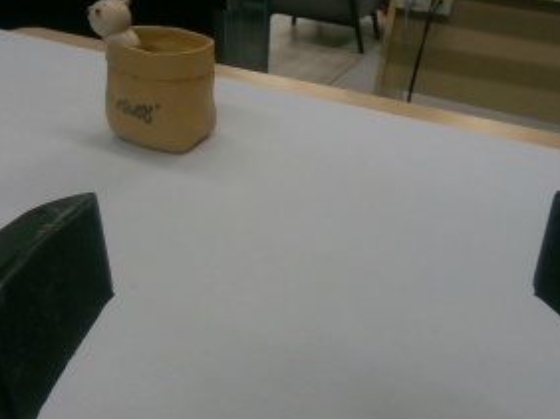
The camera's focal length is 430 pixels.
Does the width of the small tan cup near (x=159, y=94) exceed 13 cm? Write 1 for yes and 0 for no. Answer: 0
